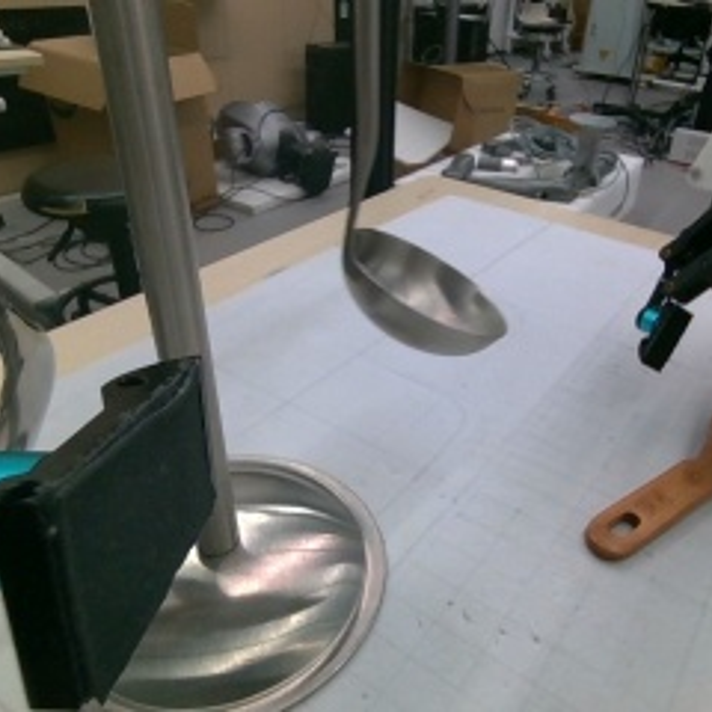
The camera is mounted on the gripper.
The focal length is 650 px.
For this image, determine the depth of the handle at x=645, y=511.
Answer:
Approx. 0.32 m.
